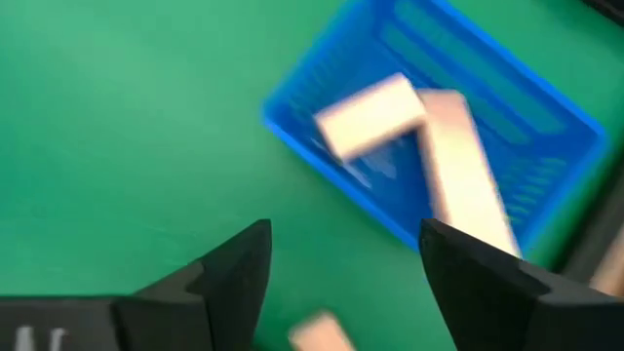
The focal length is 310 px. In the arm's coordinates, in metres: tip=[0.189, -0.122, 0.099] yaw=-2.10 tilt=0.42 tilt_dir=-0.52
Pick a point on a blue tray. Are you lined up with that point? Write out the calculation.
Blue tray: at (506, 138)
Where the gripper would land: (329, 212)
Error right in the picture: about 0.115 m
Error up in the picture: about 0.047 m
Picture right, in the arm's axes = (cos(yaw), sin(yaw)) = (cos(-2.10), sin(-2.10)) = (-0.505, -0.863)
Picture up, in the arm's axes = (-sin(yaw), cos(yaw)) = (0.863, -0.505)
Move = error right * picture right + error up * picture up = 0.115 * (-0.505, -0.863) + 0.047 * (0.863, -0.505) = (-0.018, -0.123) m
Target = tip + move = (0.189, -0.122) + (-0.018, -0.123) = (0.171, -0.245) m
Length of the move = sqrt((-0.018)^2 + (-0.123)^2) = 0.124 m
Lined up (within 0.02 m)? 0.124 >= 0.02, so no
